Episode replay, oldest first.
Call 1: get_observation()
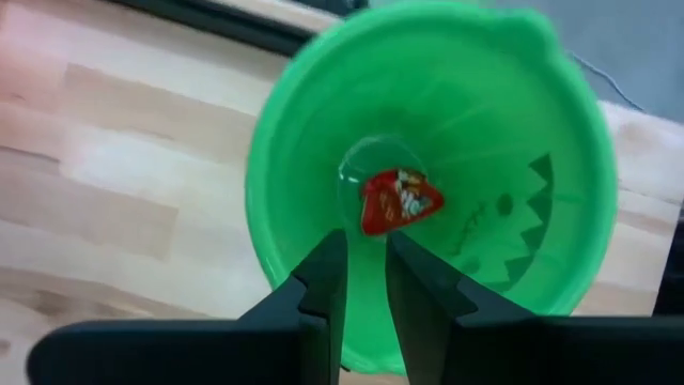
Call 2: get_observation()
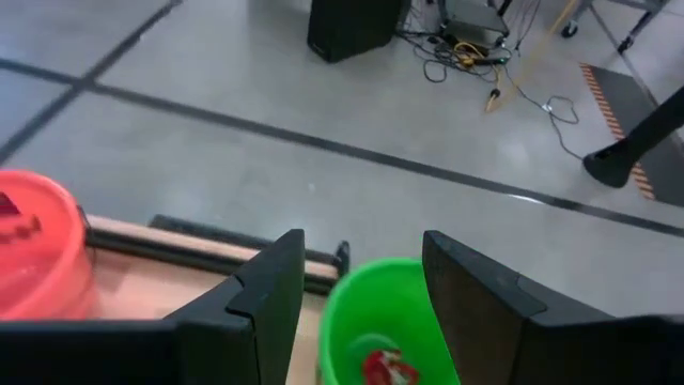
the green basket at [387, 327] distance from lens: 40.8 cm
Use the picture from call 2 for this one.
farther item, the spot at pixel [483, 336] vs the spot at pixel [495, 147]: the spot at pixel [495, 147]
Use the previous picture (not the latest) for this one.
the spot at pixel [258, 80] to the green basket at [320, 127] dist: 9.8 cm
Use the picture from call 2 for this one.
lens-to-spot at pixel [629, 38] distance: 312.3 cm
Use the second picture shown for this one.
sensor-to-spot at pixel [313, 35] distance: 221.0 cm
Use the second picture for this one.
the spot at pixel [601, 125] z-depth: 238.4 cm
